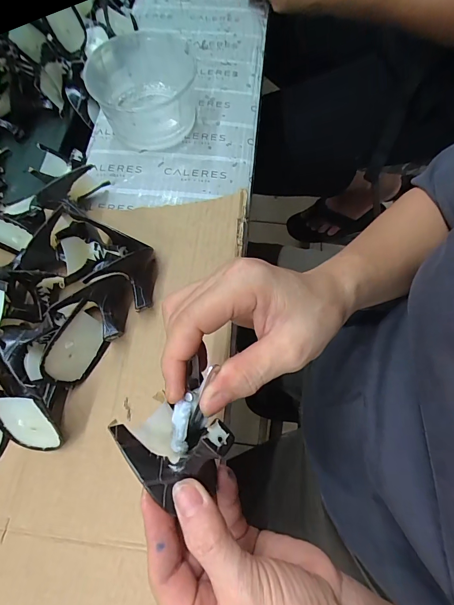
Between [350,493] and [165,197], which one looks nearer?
[350,493]

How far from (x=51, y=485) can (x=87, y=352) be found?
0.105 metres

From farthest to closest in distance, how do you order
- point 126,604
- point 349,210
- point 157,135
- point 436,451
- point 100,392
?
1. point 349,210
2. point 157,135
3. point 100,392
4. point 126,604
5. point 436,451

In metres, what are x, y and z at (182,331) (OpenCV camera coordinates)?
(-0.024, 0.016, 0.190)

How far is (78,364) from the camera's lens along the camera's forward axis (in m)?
0.297

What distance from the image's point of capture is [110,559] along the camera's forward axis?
25.1cm

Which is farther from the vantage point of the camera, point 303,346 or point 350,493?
point 350,493

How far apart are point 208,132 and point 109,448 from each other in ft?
1.172

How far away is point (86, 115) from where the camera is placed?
1.556 ft

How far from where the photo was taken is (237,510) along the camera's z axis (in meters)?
0.222

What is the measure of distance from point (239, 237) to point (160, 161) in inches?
5.65

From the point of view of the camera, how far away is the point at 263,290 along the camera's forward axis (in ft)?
0.649

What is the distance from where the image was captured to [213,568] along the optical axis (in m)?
0.170

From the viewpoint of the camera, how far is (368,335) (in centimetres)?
33.4

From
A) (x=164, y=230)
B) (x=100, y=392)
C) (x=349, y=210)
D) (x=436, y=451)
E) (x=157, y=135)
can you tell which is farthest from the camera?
(x=349, y=210)

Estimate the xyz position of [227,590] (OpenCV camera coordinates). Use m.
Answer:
(0.000, 0.136, 0.166)

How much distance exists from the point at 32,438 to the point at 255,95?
451mm

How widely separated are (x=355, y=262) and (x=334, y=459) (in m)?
0.183

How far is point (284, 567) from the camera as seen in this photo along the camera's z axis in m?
0.181

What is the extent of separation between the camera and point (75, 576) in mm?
249

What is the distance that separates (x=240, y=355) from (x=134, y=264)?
0.148 meters

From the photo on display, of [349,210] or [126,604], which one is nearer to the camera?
[126,604]

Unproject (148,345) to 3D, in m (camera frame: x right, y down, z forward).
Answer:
(-0.070, 0.038, 0.312)
